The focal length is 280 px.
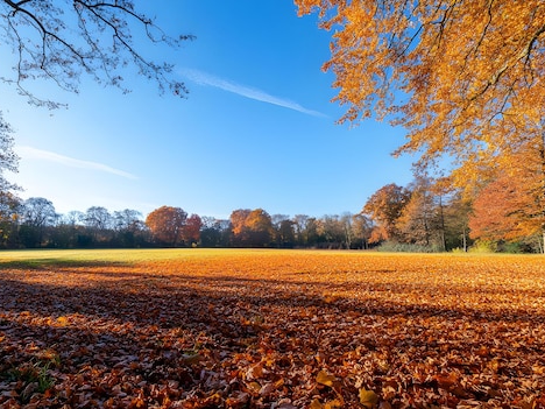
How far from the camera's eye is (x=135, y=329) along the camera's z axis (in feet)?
13.3

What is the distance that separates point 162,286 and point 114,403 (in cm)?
617

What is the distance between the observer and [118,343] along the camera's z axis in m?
3.50

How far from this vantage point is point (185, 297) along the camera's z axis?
6433mm

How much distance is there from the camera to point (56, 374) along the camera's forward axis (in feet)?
8.50

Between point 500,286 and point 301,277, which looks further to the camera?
point 301,277

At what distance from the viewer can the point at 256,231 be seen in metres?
70.1

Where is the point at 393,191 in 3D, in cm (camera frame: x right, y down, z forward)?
(2133, -224, 5223)

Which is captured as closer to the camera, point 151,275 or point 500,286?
point 500,286

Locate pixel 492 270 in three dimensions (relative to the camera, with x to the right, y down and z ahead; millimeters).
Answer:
(8182, 2510, 11197)

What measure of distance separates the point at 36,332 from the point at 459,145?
9479 millimetres

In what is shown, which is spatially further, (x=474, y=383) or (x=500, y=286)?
(x=500, y=286)

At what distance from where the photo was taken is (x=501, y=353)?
3349 mm

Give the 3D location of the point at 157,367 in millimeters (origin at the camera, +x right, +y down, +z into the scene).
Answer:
(-1213, 1709, 2862)

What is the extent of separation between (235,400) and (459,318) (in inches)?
165

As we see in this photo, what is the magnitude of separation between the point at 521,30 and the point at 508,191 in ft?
78.2

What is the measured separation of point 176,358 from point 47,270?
12720 mm

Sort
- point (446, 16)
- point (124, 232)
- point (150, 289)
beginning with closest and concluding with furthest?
point (446, 16)
point (150, 289)
point (124, 232)

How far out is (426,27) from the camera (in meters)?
6.05

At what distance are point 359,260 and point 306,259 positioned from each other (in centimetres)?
343

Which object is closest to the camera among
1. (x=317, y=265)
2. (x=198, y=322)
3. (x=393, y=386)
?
(x=393, y=386)

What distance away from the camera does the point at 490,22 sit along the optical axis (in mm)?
5784

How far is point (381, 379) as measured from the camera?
269cm
